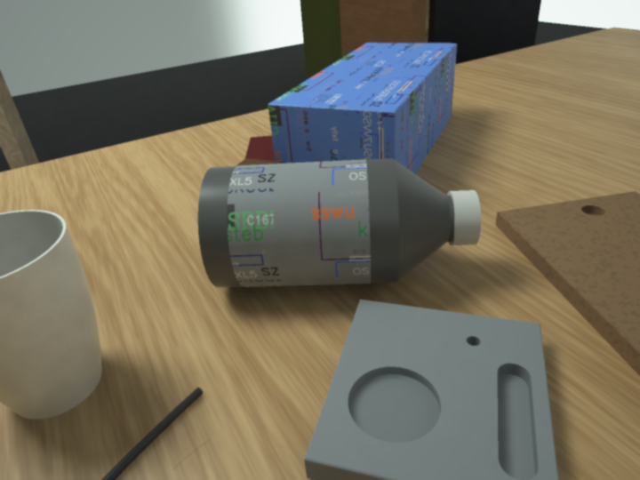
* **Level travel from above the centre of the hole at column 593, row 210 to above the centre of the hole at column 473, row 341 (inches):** 6.0
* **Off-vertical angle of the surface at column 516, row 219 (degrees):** 90
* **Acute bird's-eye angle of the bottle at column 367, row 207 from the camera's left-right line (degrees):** 3
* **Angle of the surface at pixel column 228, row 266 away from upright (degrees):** 6
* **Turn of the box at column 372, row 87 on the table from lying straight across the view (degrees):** 66
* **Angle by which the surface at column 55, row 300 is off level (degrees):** 88
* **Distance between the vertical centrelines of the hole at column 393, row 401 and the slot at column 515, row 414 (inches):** 1.8
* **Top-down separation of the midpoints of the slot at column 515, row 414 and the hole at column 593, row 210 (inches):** 7.1
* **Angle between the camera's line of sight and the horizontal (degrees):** 32
